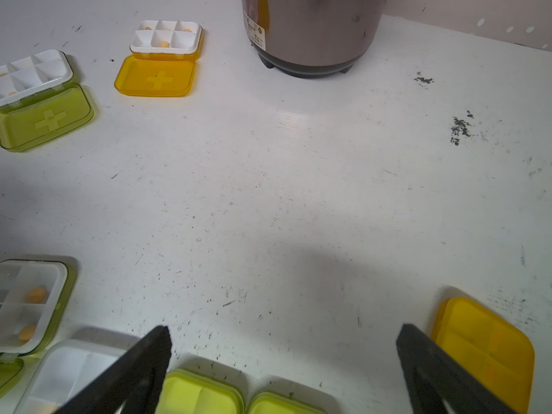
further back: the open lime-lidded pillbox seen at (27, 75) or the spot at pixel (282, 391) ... open lime-lidded pillbox seen at (27, 75)
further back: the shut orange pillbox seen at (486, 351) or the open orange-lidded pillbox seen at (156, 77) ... open orange-lidded pillbox
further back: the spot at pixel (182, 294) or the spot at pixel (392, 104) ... spot at pixel (392, 104)
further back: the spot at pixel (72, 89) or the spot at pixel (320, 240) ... spot at pixel (72, 89)
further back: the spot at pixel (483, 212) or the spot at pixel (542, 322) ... spot at pixel (483, 212)
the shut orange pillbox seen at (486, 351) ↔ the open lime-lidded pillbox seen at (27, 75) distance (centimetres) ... 57.5
